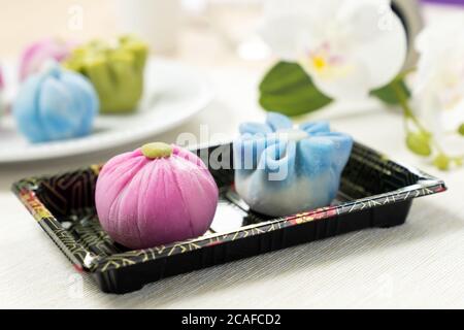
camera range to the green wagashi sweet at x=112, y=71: 682 mm
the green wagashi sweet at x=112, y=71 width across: 43 mm
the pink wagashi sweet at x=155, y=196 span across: 48 mm
